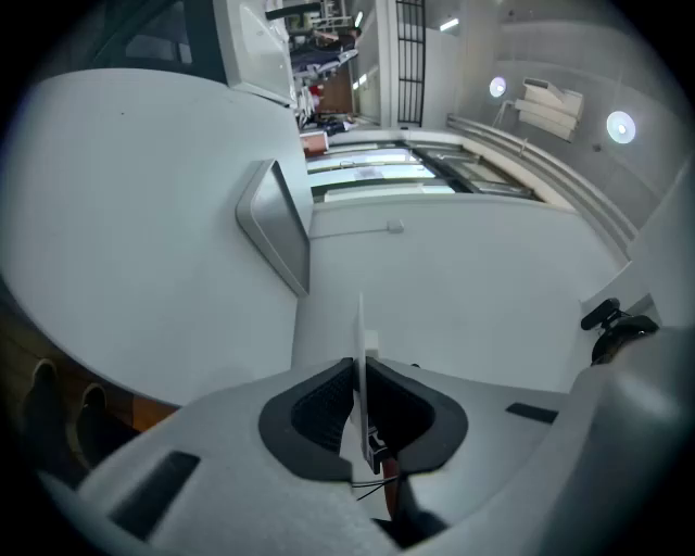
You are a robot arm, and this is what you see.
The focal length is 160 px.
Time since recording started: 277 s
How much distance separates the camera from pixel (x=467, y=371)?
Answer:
545 millimeters
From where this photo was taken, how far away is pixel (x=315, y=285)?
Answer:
785 millimeters
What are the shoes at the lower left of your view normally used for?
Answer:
Protecting feet while walking
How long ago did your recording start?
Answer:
Your recording started 277 seconds ago.
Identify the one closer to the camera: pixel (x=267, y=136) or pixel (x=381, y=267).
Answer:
pixel (x=267, y=136)
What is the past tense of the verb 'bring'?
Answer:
Brought
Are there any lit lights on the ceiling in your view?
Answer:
Yes, there are.
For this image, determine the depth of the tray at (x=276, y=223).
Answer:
415 millimeters
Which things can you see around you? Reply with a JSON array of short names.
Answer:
["gripper jaws", "white table", "grey tray-like object", "windows", "ceiling lights", "shoes", "white wall"]
